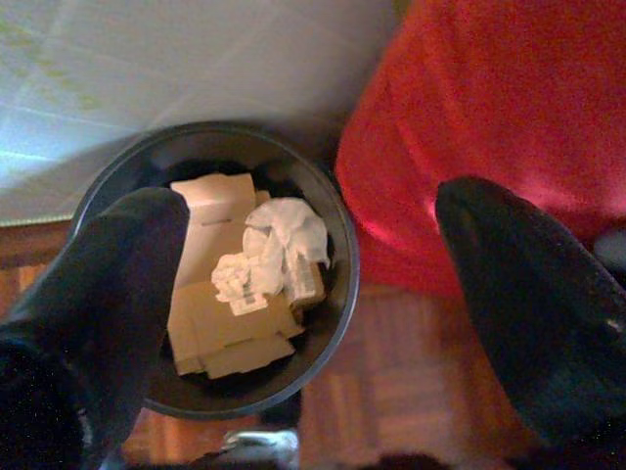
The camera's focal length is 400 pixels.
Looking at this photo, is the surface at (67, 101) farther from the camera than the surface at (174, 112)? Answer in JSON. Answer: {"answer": false}
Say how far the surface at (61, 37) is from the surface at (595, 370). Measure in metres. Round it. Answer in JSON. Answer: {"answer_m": 0.31}
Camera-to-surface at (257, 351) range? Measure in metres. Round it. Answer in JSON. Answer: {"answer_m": 0.48}
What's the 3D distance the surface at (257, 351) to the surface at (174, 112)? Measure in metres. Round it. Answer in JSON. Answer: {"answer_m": 0.29}
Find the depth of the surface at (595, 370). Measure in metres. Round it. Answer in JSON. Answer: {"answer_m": 0.06}
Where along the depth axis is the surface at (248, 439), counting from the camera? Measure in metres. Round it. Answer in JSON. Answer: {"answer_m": 0.34}
